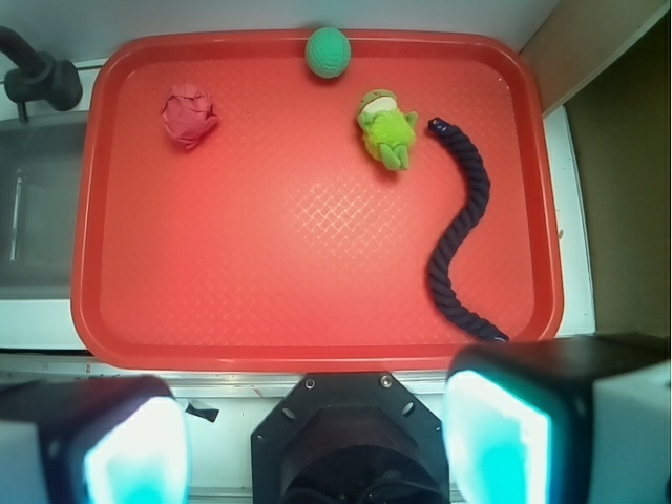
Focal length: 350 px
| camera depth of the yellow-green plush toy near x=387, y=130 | 28 centimetres. |
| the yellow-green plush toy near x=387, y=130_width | 5 centimetres. |
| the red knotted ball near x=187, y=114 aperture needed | 4 centimetres. |
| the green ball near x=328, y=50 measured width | 4 centimetres. |
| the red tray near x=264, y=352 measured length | 41 centimetres. |
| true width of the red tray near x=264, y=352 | 26 centimetres. |
